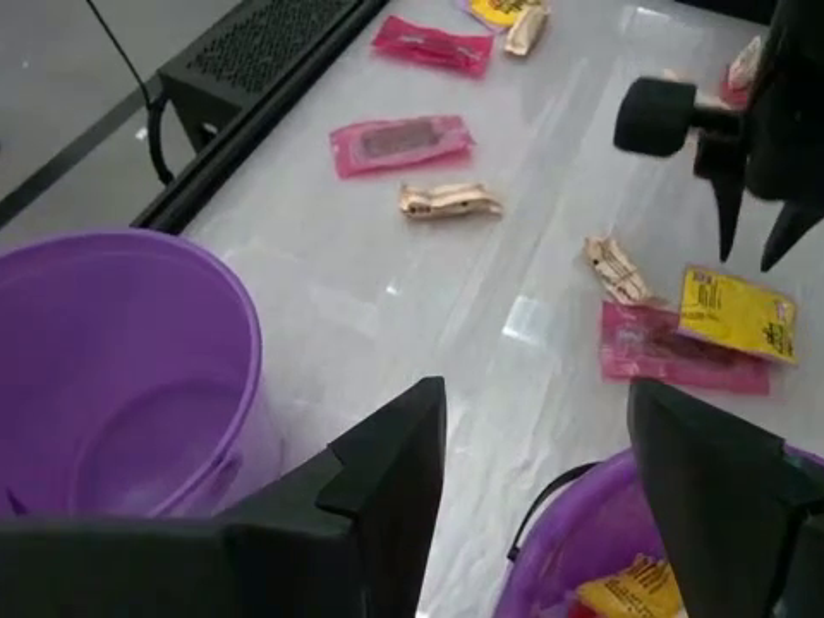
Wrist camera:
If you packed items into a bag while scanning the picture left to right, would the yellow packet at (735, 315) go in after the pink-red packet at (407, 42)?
yes
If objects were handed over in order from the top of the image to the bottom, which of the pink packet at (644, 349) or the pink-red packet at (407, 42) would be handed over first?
the pink-red packet
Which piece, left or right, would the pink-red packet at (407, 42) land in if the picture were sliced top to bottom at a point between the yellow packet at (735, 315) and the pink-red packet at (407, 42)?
left
